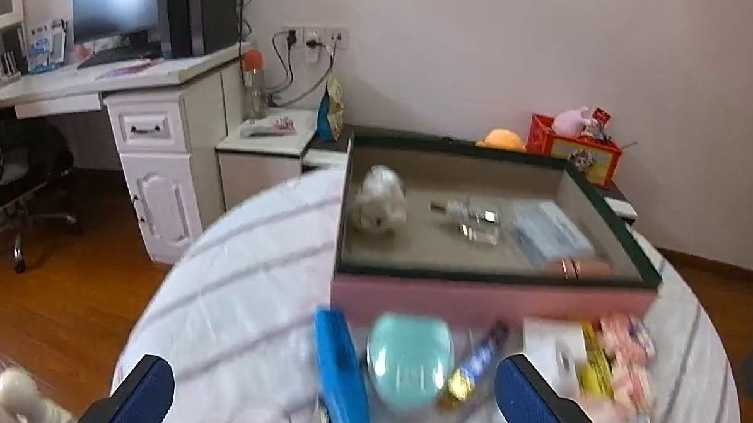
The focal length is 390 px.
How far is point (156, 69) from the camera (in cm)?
101.3
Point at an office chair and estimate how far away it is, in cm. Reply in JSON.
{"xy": [6, 159], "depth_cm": 117.9}
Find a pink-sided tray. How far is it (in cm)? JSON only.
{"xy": [490, 300], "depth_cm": 25.9}
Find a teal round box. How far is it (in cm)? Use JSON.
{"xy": [408, 362], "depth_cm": 22.0}
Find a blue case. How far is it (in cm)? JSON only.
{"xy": [340, 384], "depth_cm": 21.2}
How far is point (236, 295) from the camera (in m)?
0.301
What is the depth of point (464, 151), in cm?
43.3
